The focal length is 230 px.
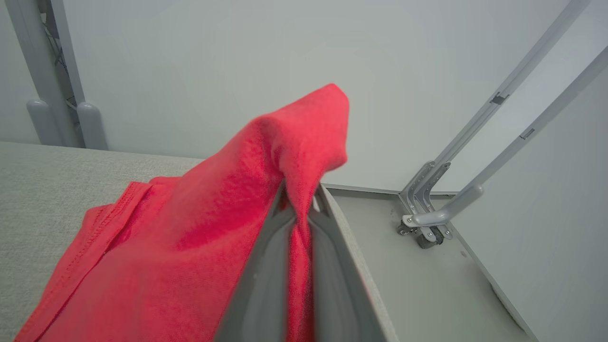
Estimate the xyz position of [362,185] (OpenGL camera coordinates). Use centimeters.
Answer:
(20.7, -5.8, -80.1)

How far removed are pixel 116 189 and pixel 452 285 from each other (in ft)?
2.945

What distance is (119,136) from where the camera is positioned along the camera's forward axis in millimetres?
524

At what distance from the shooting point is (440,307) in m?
0.653

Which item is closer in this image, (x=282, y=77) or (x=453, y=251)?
(x=282, y=77)

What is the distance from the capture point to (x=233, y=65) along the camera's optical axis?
1.520 feet

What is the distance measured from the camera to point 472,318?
0.655 metres

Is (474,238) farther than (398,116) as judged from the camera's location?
Yes

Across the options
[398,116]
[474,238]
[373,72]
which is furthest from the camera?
[474,238]

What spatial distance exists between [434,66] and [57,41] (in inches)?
29.94

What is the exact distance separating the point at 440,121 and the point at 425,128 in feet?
0.146

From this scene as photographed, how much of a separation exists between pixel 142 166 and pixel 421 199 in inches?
34.41

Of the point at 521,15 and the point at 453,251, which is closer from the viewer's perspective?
the point at 521,15

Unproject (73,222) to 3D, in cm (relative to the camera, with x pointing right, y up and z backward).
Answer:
(-18.2, -4.3, -17.7)

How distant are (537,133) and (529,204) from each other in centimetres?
18.6

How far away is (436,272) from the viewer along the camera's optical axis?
0.738 m

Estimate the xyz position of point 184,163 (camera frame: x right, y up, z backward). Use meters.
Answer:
(-0.147, 0.006, -0.288)

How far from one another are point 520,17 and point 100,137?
972mm

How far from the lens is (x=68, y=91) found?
45.3 centimetres

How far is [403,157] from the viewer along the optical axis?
740mm

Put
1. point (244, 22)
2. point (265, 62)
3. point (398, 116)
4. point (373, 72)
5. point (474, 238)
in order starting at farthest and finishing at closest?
point (474, 238), point (398, 116), point (373, 72), point (265, 62), point (244, 22)

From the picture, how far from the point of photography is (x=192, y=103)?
1.643 ft

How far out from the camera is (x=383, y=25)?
0.460 m
